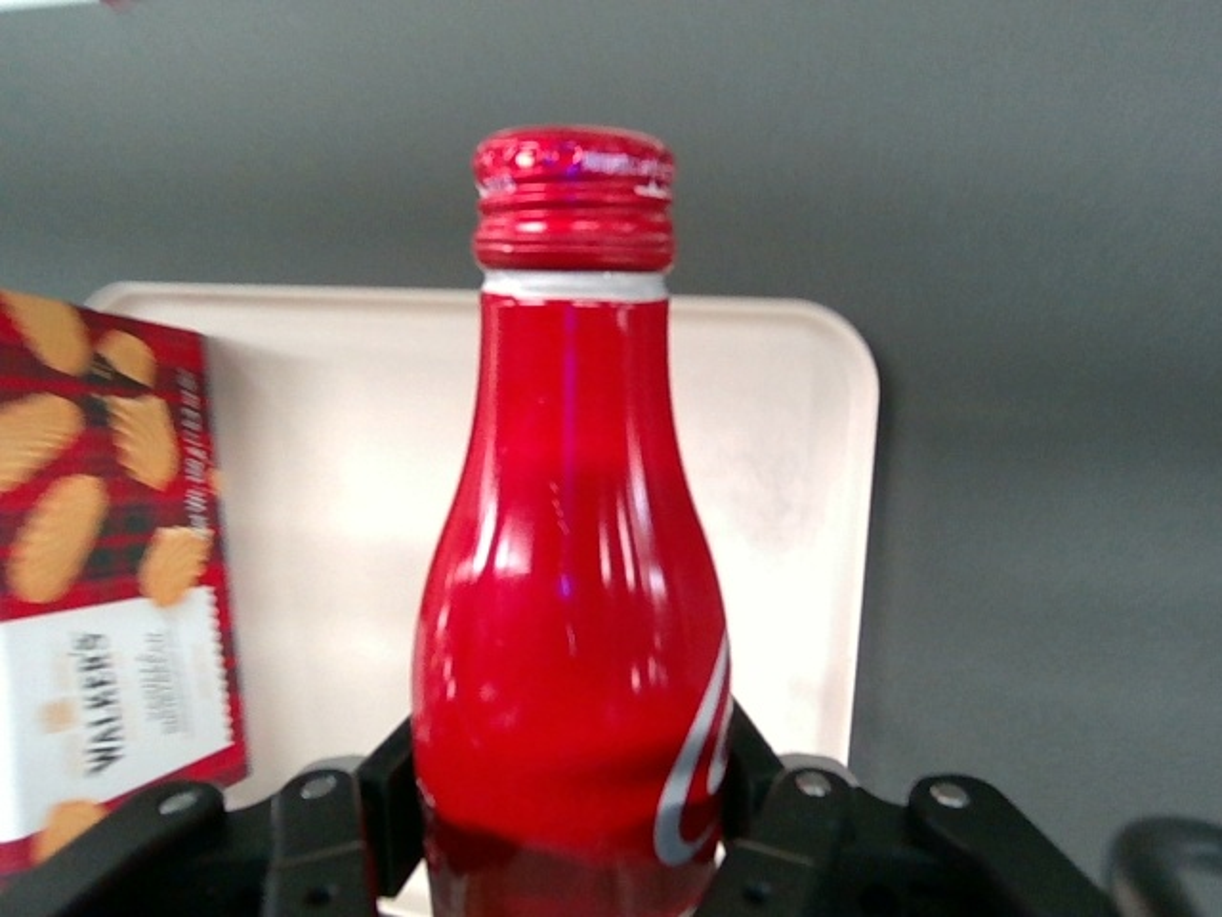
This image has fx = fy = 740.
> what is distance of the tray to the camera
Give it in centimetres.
Approx. 33.5 centimeters.
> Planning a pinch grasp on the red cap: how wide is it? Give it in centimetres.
Approx. 1.7 centimeters.
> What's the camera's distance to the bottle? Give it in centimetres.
Approx. 9.7 centimeters.
